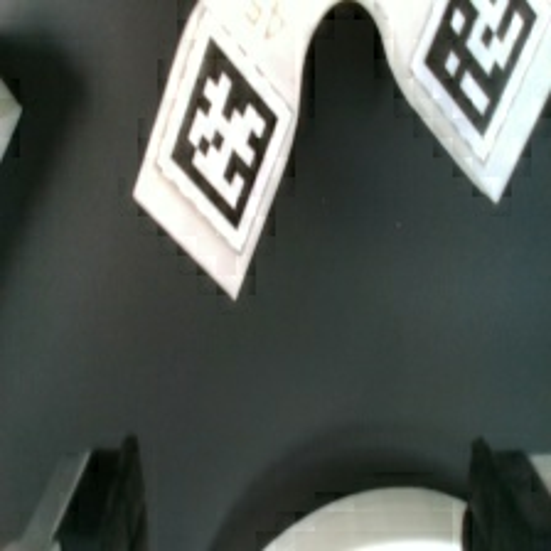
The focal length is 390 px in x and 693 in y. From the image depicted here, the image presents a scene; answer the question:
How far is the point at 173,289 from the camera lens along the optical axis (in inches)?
5.68

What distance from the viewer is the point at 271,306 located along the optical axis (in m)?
0.147

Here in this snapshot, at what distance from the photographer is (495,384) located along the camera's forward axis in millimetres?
157

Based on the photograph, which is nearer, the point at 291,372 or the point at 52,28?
the point at 52,28

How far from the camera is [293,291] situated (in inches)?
5.76

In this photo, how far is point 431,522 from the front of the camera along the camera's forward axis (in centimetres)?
15.7

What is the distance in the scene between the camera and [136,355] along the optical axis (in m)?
0.149

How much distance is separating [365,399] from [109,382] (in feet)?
0.329

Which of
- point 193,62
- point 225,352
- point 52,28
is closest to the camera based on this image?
point 193,62

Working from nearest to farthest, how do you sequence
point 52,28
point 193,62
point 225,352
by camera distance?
point 193,62 < point 52,28 < point 225,352

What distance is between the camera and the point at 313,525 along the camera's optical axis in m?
0.163

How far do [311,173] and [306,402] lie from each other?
52 mm

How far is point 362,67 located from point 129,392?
0.110 meters

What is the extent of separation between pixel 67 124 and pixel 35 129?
11 mm

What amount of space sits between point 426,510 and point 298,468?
0.053m

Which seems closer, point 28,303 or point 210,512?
point 28,303

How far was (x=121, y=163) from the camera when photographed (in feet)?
0.443

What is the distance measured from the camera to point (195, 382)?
15.2 cm

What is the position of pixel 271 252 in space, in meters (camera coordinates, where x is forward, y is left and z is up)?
(0.143, 0.003, 0.004)

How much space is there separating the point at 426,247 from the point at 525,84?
0.054 metres

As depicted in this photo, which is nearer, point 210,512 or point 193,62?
point 193,62

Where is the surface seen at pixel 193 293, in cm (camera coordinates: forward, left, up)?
(14.5, 3.2, -0.5)

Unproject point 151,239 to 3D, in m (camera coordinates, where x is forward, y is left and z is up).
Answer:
(0.140, 0.046, 0.006)
